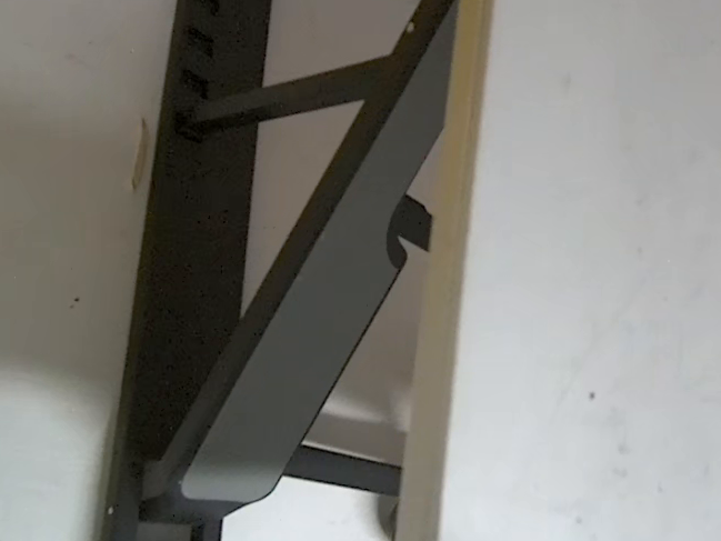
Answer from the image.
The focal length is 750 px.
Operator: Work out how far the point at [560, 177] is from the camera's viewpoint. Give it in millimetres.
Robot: About 94 millimeters.
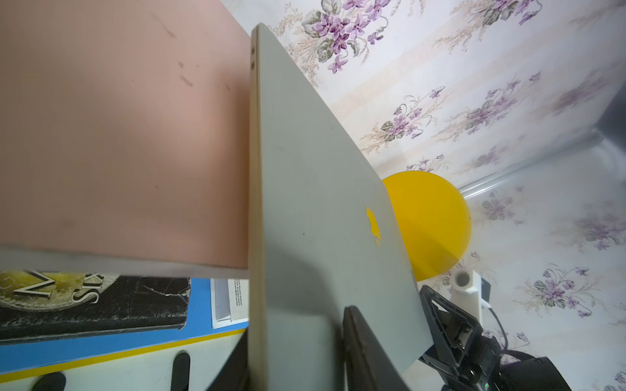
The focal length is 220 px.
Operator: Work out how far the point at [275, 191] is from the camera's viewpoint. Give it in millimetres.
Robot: About 91 millimeters.
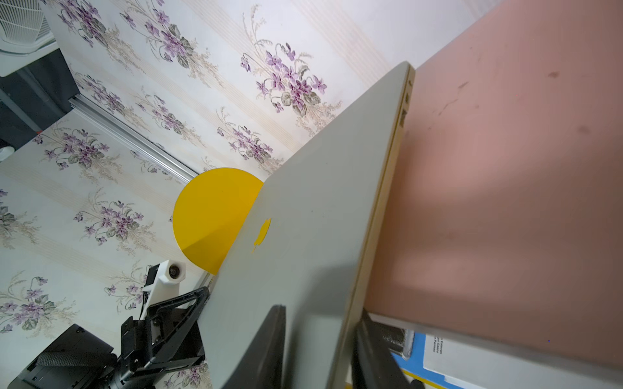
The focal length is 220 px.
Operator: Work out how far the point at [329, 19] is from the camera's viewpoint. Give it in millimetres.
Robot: About 251 millimeters.
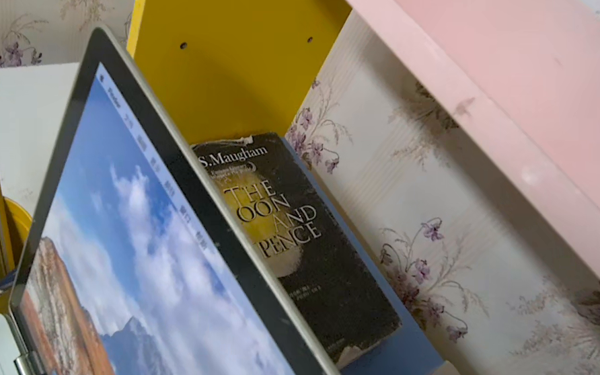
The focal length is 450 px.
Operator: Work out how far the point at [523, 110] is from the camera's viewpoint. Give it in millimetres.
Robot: About 142 millimeters.
